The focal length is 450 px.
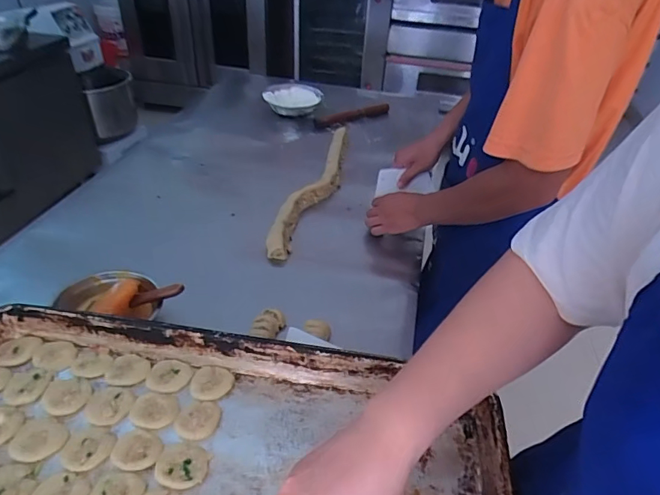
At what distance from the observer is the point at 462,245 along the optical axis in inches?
31.93

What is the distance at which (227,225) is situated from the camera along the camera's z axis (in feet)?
3.40

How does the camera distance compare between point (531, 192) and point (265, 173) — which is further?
point (265, 173)

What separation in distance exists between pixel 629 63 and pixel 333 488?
62.9 centimetres

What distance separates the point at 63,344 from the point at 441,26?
105.10 inches

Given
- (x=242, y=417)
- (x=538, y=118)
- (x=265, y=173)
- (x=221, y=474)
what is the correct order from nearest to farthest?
(x=221, y=474), (x=242, y=417), (x=538, y=118), (x=265, y=173)

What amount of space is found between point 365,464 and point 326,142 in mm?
1145

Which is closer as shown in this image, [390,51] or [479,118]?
[479,118]

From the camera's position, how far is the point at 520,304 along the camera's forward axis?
1.194ft

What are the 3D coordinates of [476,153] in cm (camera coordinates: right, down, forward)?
(26.4, -16.9, 81.1)

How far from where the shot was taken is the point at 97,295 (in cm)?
76.5

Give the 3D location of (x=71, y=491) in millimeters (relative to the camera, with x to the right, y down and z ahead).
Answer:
(-242, 228, 422)

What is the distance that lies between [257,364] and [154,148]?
2.796 feet

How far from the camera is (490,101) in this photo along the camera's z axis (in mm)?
744

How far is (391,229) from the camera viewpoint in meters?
0.93

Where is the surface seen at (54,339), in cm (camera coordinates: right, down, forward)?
(-34.8, 11.7, 57.1)

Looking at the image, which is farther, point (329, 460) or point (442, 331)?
point (442, 331)

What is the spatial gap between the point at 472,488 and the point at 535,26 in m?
0.50

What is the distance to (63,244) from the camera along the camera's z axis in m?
0.91

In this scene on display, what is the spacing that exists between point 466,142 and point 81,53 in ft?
8.02

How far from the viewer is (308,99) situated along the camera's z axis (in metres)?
1.43

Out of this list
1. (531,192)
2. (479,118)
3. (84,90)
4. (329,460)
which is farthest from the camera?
(84,90)

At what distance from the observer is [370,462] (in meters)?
0.33
